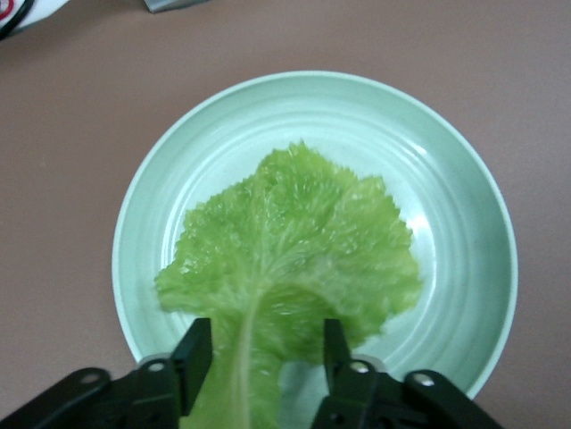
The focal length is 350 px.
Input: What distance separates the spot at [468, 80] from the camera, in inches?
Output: I'd say 9.1 in.
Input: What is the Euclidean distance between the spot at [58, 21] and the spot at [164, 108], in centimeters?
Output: About 11.7 cm apart.
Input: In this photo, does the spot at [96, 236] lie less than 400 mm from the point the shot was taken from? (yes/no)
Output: yes
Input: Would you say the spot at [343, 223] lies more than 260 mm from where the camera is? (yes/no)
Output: no
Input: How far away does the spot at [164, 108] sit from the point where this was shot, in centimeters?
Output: The spot at [164, 108] sits about 22.8 cm away.
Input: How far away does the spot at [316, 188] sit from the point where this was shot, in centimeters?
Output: Somewhere near 18.1 cm.
